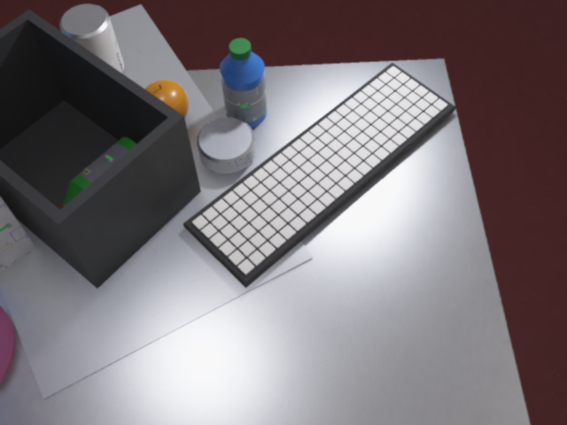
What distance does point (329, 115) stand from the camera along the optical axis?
3.329ft

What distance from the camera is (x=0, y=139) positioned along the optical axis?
99.4 cm

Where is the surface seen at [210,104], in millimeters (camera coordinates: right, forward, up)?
(-116, 1052, 172)

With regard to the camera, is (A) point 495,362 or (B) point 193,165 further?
(B) point 193,165

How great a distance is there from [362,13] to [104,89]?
1314mm

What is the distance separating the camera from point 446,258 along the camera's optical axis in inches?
35.55

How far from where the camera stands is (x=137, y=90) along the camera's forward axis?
2.757ft

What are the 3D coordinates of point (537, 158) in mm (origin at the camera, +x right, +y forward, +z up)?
(666, 1745, 141)

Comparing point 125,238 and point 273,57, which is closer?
point 125,238

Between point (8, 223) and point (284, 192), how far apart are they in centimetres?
36.7

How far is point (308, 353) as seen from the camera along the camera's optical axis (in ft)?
2.745

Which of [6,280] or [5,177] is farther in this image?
[6,280]

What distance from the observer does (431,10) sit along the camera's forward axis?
80.37 inches

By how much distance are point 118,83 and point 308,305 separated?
1.239 feet

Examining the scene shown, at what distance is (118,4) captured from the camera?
2076mm

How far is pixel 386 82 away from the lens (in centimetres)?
104.4

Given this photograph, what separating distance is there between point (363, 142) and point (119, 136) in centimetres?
36.5
